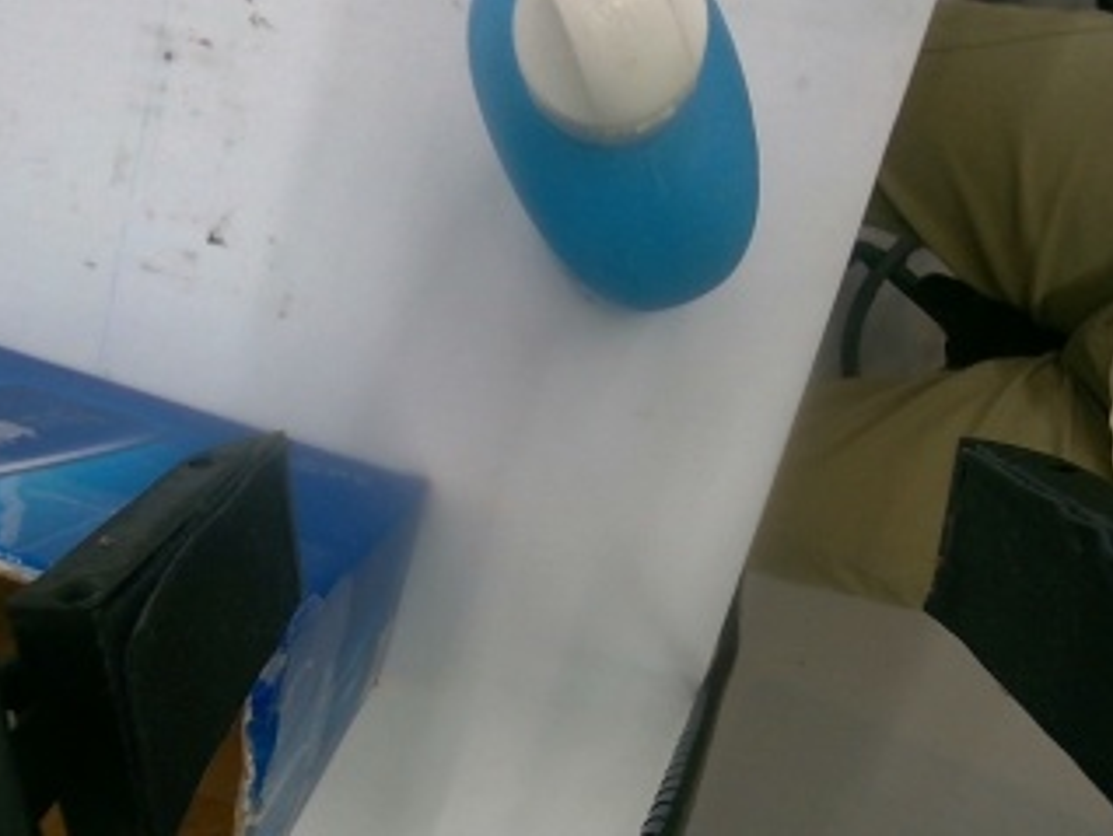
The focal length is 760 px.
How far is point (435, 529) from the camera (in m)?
0.34
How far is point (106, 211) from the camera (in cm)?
32.4
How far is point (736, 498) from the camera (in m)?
0.33
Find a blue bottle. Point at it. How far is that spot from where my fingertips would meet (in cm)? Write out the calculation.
Where the fingertips would meet: at (604, 467), depth ≈ 11.4 cm
Blue bottle: at (607, 78), depth ≈ 12.5 cm
Ahead = object depth - fingertip depth = 12.5 - 11.4 = 1.1 cm
Right of the fingertips ≈ 0.1 cm
Down from the fingertips ≈ -6.3 cm
Total distance = √(ahead² + right² + down²) = √(1.1² + 0.1² + (-6.3)²) = 6.4 cm
